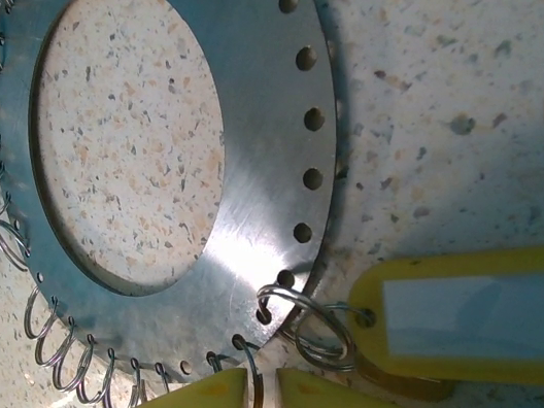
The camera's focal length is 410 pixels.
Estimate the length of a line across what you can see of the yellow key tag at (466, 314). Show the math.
Actual span ≈ 2.2 cm
Endpoints: (466, 255), (466, 379)
Apparent span = 379 - 255 = 124 px
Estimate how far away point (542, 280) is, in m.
0.062
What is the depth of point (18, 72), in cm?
14.0
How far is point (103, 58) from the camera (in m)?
0.115
